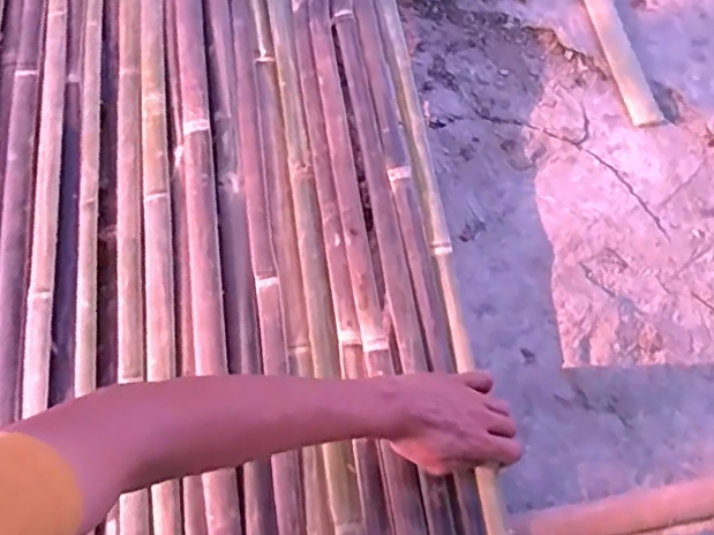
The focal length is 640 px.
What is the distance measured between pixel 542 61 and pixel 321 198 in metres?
0.40

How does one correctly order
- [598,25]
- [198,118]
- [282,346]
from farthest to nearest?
[598,25] → [198,118] → [282,346]

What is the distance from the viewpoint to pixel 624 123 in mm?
856

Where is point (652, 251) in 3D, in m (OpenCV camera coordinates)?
(0.360, -0.024, 0.794)

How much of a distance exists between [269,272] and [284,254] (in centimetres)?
2.7

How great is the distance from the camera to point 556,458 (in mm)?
709

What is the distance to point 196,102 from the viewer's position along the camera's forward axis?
0.80 m

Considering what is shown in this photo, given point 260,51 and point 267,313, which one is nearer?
point 267,313

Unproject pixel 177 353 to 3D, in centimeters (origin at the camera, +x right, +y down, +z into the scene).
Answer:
(-19.7, 8.9, 71.0)

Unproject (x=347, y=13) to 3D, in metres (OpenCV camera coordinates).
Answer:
(-0.013, -0.346, 0.832)

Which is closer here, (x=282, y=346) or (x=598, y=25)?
(x=282, y=346)

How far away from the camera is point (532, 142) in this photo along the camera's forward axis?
838mm

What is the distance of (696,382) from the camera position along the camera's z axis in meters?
0.75

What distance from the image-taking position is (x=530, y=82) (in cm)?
88.0

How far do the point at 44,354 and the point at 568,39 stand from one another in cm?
80.4

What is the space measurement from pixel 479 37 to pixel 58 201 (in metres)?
0.62

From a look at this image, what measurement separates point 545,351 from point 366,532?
0.28 metres

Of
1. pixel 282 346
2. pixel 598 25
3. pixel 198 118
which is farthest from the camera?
pixel 598 25

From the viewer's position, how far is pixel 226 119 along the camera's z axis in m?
0.79

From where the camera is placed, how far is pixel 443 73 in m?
0.89

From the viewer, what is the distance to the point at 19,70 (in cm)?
82.3

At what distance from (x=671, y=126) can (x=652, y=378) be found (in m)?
0.35
